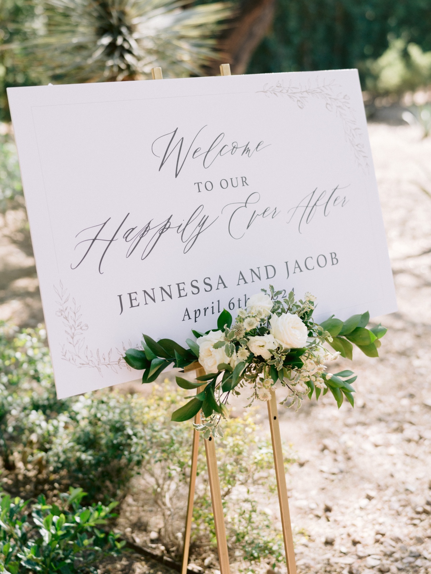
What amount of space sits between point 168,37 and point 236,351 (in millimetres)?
2839

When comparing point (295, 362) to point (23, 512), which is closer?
point (295, 362)

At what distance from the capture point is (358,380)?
3.03 meters

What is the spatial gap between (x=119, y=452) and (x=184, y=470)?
28cm

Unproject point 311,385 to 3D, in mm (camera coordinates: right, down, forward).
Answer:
(257, 265, 1274)

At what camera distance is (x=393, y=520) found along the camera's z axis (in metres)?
1.98

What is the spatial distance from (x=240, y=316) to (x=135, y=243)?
35 cm

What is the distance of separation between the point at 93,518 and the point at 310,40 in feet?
41.8

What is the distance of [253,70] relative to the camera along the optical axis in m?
11.4

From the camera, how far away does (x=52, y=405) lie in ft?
7.20

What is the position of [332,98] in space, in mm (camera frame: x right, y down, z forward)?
(393, -633, 1599)

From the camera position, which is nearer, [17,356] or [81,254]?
[81,254]

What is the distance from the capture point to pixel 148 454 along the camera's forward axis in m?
1.90

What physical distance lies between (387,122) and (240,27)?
7.70m

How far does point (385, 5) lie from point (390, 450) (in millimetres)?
12614

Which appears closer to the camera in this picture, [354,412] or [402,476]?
[402,476]

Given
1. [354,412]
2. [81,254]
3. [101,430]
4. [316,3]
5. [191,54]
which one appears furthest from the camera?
[316,3]

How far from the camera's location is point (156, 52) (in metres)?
3.39

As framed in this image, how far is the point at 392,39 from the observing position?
1255 centimetres

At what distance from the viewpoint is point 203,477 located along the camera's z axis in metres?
2.09

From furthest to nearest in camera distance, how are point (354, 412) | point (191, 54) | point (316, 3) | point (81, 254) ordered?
1. point (316, 3)
2. point (191, 54)
3. point (354, 412)
4. point (81, 254)

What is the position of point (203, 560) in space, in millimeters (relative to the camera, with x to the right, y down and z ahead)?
(-44, 1041, 1816)

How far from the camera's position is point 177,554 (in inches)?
71.9
